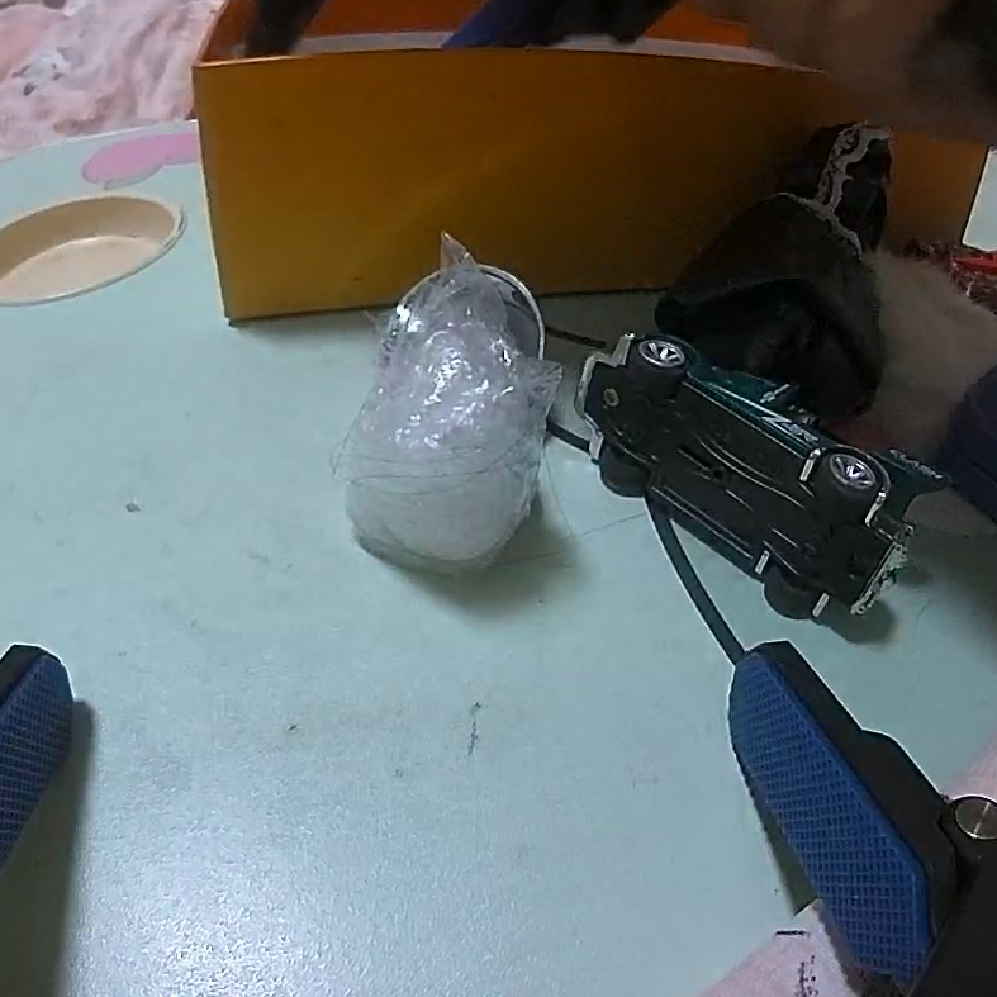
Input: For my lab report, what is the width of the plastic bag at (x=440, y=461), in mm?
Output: Somewhere near 29 mm.
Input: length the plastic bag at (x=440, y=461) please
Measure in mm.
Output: It measures roughly 52 mm.
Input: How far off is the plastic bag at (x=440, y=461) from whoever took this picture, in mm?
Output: Looks like 116 mm.
